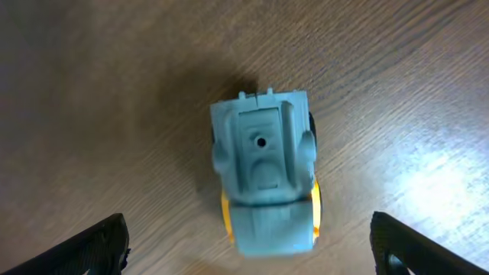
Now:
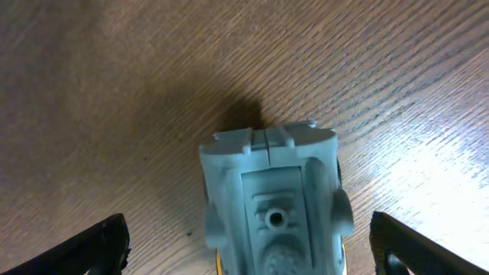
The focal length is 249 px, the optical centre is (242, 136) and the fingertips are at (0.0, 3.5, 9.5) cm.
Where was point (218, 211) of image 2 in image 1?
[223, 143]
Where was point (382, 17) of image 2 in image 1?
[350, 15]
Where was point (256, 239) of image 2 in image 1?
[248, 158]
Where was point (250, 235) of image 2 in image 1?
[245, 156]
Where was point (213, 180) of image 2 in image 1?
[219, 121]
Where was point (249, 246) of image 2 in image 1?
[243, 164]
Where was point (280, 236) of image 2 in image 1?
[264, 155]
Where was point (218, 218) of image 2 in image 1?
[223, 149]
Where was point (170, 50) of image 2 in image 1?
[186, 41]
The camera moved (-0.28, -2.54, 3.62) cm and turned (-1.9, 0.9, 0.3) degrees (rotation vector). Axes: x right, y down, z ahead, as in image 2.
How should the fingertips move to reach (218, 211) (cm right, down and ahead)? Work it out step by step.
Match in image 1: (223, 143)
Lens distortion: small
Corrected for the turn = (223, 143) rotated by (1.9, -0.9, -0.3) degrees = (219, 135)
Disparity in y = 135 − 211 = -76 px
Pixels from centre = 135 − 136 = -1 px
Depth = (focal length × move down − pixels from centre × move ahead) / disparity = (249 × (-2.54) − (-1) × 3.62) / (-76) = (-632.46 − (-3.62)) / (-76) = -628.84 / (-76) = 8.3 cm
Right of the camera = (x − centre x) × depth / focal length = (218 − 242) × 8.3 / 249 = -0.8 cm
Down from the camera = (y − centre y) × depth / focal length = (211 − 136) × 8.3 / 249 = 2.5 cm
Offset = (right, down, depth) − fingertips = (-0.8, 2.5, 8.3) − (0.0, 3.5, 9.5) = (-0.8, -1.0, -1.2) cm
Would the fingertips close on that exact spot? maybe
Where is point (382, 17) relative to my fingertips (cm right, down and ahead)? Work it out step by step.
Match in image 1: (350, 15)
Lens distortion: small
Corrected for the turn = (350, 15) rotated by (1.9, -0.9, -0.3) degrees = (346, 5)
Disparity in x = 346 − 382 = -36 px
Pixels from centre = 346 − 242 = 104 px
Depth = (focal length × move right − pixels from centre × move ahead) / disparity = (249 × (-0.28) − 104 × 3.62) / (-36) = (-69.72 − 376.48) / (-36) = -446.2 / (-36) = 12.4 cm
Right of the camera = (x − centre x) × depth / focal length = (382 − 242) × 12.4 / 249 = 7.0 cm
Down from the camera = (y − centre y) × depth / focal length = (17 − 136) × 12.4 / 249 = -5.9 cm
Offset = (right, down, depth) − fingertips = (7.0, -5.9, 12.4) − (0.0, 3.5, 9.5) = (7.0, -9.4, 2.9) cm
Would the fingertips close on that exact spot? no
